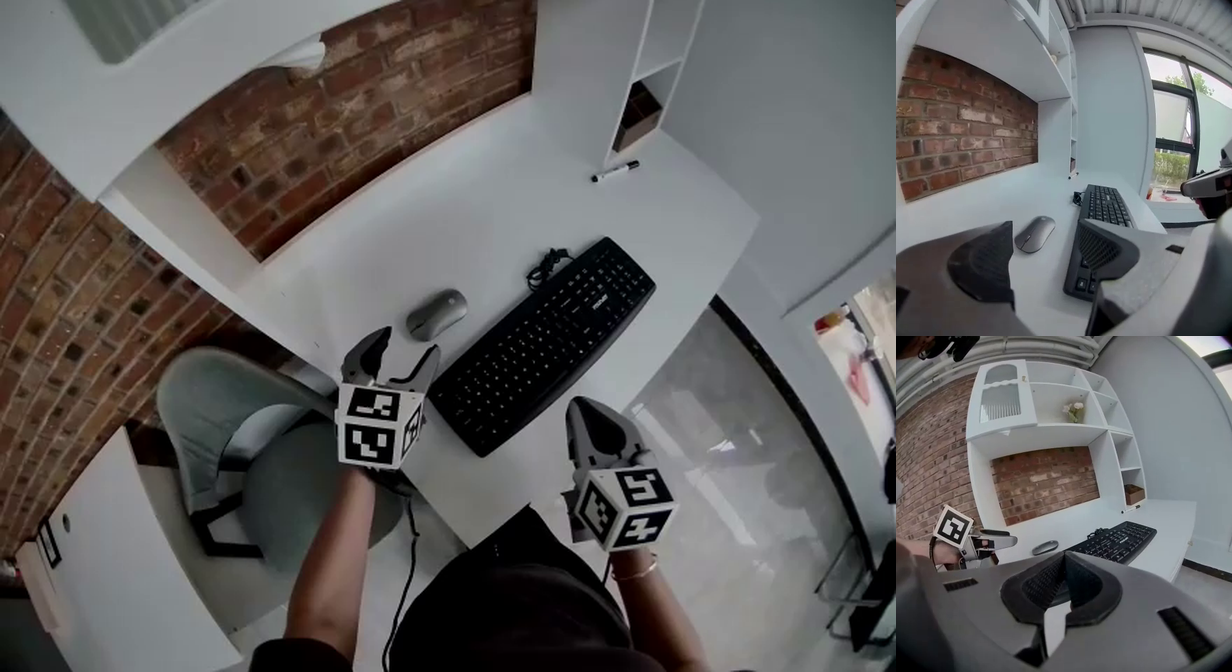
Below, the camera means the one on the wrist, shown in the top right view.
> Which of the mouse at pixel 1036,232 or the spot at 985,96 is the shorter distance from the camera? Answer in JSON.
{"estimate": "mouse at pixel 1036,232"}
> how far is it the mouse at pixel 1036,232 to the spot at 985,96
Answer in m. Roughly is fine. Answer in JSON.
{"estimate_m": 0.56}
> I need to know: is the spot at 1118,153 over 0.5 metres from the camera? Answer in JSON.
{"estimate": true}
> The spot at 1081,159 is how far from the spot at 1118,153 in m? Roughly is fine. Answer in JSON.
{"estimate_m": 0.41}
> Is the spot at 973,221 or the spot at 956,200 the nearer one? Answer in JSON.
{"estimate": "spot at 973,221"}
